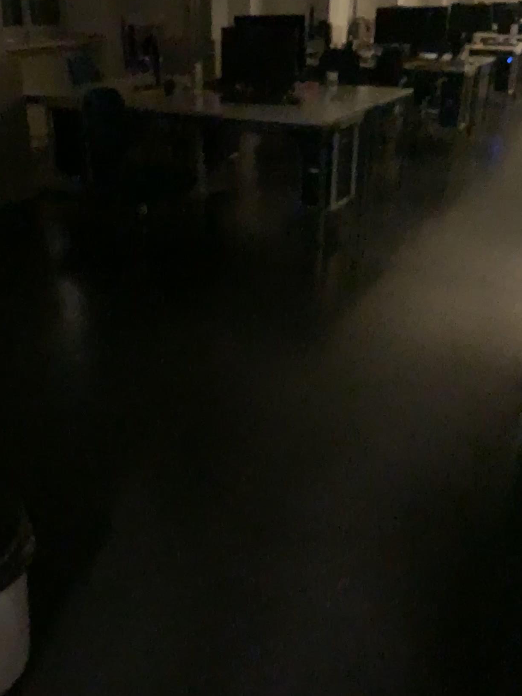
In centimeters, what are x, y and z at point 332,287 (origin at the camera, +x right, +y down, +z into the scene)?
(37, -31, 357)

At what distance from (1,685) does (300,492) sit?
0.98 metres

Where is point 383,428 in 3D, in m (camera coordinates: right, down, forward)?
(0.43, 0.28, 2.42)

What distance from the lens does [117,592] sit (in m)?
1.75

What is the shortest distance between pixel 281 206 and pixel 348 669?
3696 mm

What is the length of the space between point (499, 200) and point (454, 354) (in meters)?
2.42

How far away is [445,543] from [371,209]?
10.4 ft

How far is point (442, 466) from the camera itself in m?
2.22

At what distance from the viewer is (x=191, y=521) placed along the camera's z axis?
1.99 m

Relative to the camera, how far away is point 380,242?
416cm

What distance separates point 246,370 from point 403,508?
97cm

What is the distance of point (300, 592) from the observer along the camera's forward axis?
1.76 meters

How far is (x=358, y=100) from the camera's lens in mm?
4502

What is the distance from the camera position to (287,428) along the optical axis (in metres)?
2.43

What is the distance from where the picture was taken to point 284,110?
430 cm

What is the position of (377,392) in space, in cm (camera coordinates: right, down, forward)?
(44, 17, 264)

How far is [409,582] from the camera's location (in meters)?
1.79
